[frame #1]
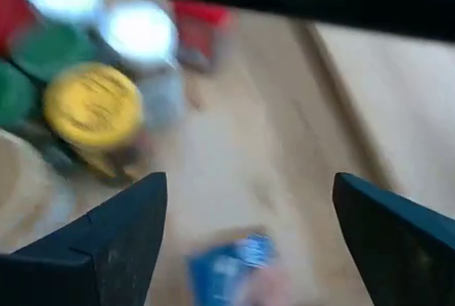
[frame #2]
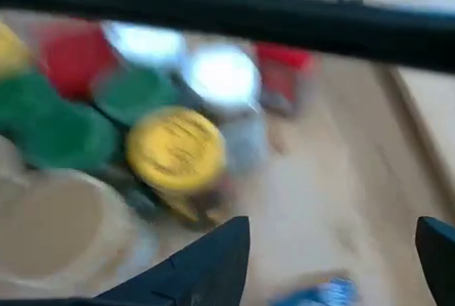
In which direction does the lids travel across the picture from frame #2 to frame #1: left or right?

left

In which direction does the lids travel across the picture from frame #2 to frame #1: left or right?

left

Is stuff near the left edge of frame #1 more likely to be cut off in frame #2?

no

